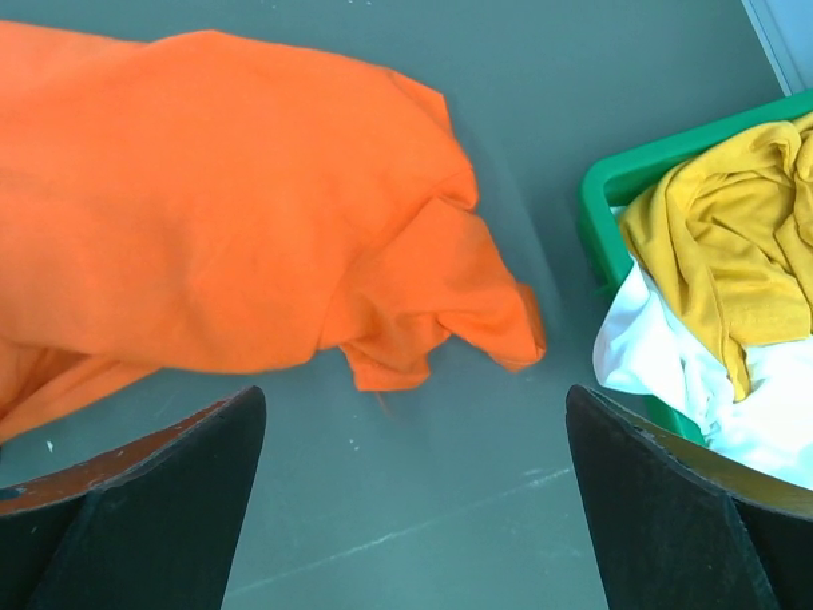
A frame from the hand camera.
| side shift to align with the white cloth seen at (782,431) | 18.4cm to the right |
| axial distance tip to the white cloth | 4.7cm |
